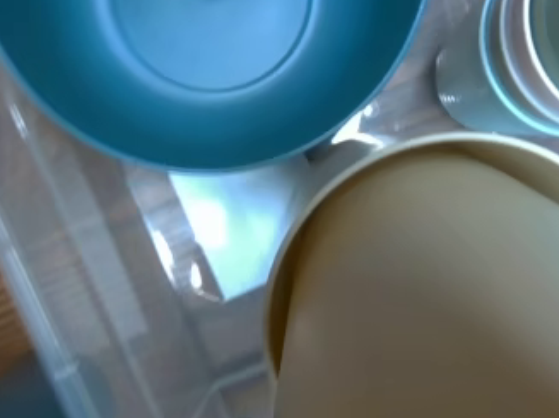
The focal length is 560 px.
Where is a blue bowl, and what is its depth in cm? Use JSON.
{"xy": [199, 50], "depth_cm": 26.3}
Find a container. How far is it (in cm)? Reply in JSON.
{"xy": [134, 246], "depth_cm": 30.4}
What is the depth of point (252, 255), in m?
0.302
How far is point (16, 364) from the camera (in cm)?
31.3
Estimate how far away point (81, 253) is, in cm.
20.6
